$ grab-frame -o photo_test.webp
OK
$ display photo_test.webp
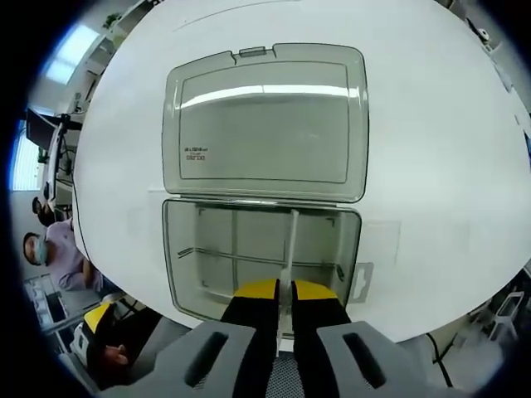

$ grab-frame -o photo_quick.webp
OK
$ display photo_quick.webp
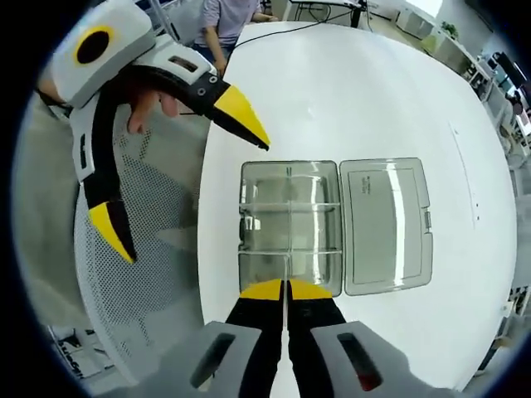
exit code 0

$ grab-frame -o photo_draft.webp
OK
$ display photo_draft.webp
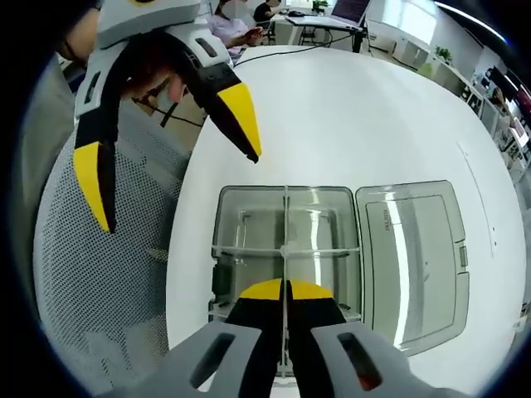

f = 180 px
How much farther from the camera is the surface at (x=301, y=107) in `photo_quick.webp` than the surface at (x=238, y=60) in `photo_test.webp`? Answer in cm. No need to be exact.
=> 18 centimeters.
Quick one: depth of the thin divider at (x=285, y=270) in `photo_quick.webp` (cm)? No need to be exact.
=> 22 centimeters.
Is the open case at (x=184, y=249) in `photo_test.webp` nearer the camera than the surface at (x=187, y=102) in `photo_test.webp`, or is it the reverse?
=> The surface at (x=187, y=102) in `photo_test.webp`.
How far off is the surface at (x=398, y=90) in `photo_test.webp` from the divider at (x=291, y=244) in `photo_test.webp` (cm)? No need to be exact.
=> 22 centimeters.
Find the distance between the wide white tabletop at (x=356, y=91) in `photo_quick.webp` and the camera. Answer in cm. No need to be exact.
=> 28 centimeters.
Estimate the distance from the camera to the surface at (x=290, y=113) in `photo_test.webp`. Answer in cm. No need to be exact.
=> 11 centimeters.
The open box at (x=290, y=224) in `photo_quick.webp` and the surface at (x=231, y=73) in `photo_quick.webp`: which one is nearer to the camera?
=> The open box at (x=290, y=224) in `photo_quick.webp`.
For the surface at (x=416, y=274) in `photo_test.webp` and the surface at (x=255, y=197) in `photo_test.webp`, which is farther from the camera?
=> The surface at (x=416, y=274) in `photo_test.webp`.
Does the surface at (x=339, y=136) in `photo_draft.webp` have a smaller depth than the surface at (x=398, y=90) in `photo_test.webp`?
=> No.
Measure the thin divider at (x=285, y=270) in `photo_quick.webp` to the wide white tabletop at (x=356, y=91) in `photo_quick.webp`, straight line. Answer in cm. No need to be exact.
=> 36 centimeters.
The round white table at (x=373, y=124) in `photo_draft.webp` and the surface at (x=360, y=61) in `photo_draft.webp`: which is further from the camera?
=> The surface at (x=360, y=61) in `photo_draft.webp`.
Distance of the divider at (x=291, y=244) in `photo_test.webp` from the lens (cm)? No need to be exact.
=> 16 centimeters.
